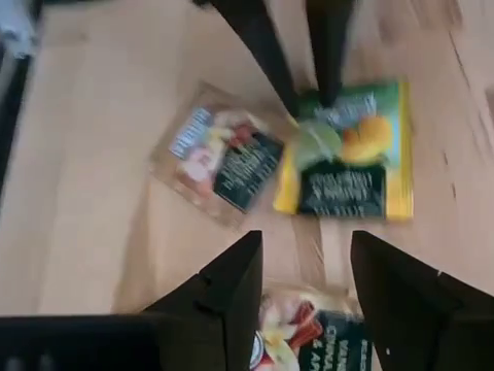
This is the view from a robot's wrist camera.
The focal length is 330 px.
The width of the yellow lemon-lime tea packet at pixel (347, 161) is 6.6 cm.
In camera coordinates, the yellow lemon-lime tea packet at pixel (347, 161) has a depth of 17.3 cm.
